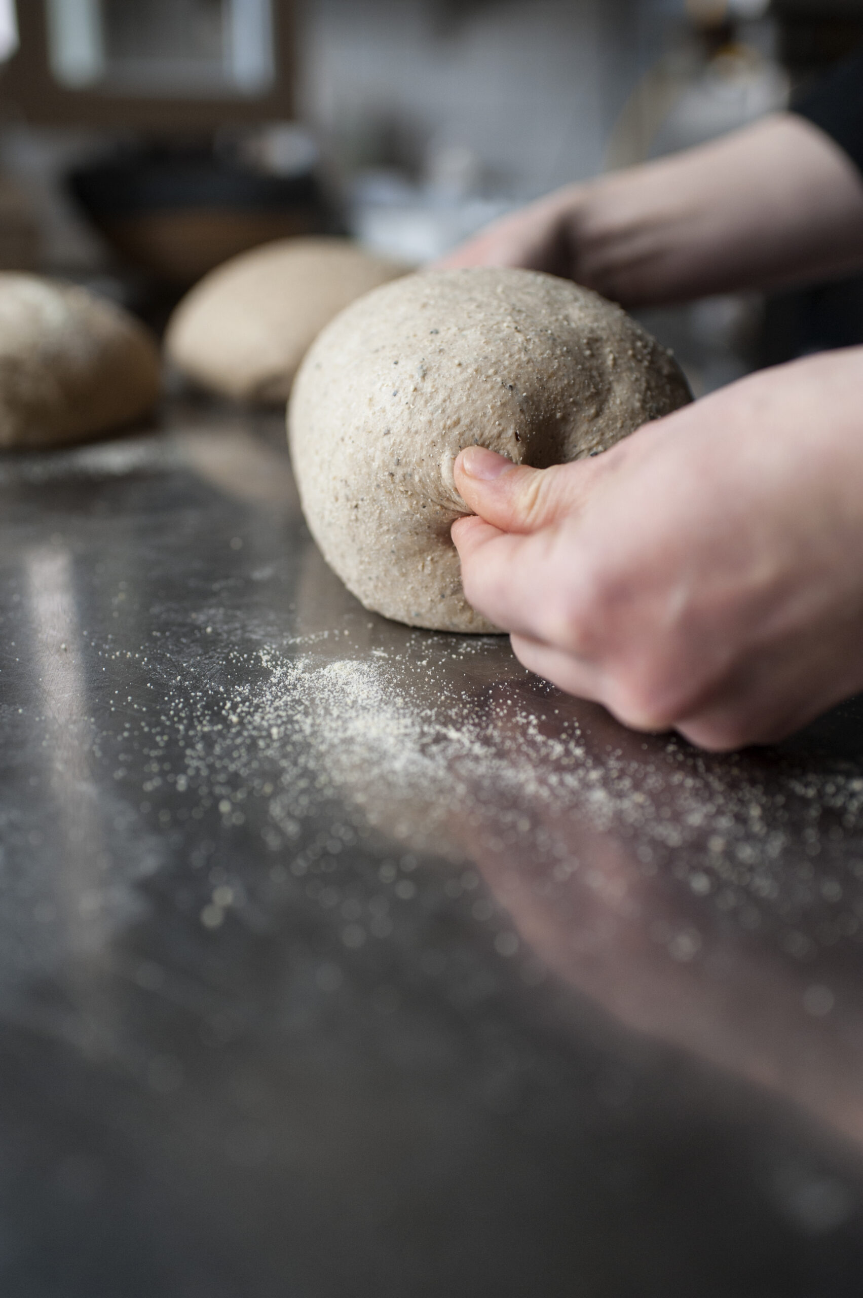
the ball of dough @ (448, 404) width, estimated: 13.0 centimeters.
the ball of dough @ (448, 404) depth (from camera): 49.4 centimeters.
